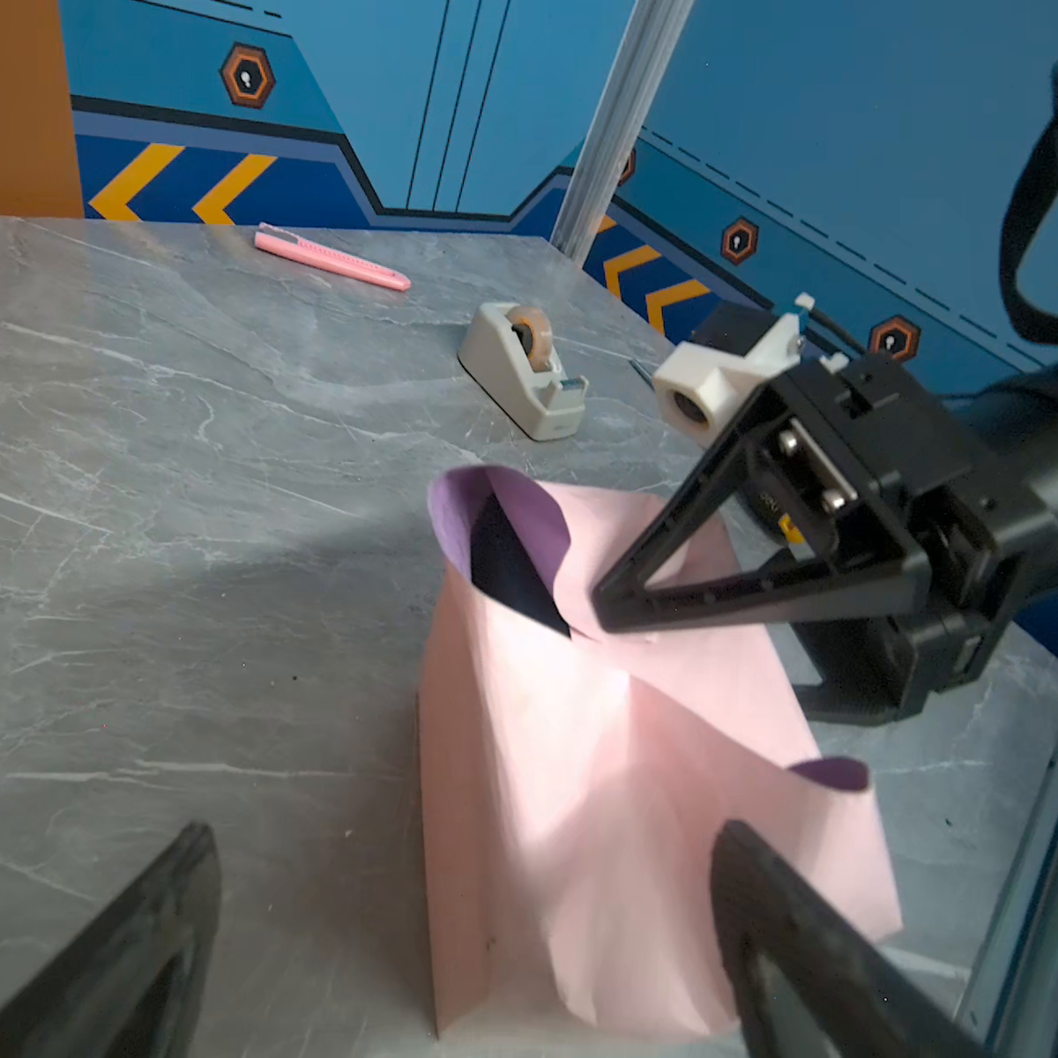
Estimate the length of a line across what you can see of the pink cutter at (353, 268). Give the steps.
True size ~ 14.1 cm
Edges: (256, 233), (408, 288)
Size in the image = sqrt((408 - 256)**2 + (288 - 233)**2) = 162 px
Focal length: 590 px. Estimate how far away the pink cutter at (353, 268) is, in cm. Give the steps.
Depth = focal length * true size / size in the image = 590 * 14.1 / 162 = 51.4 cm
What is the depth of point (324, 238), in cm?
59.8
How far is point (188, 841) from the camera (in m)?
0.09
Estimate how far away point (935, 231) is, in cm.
55.0
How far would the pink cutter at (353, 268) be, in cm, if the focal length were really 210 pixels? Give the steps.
Depth = focal length * true size / size in the image = 210 * 14.1 / 162 = 18.3 cm
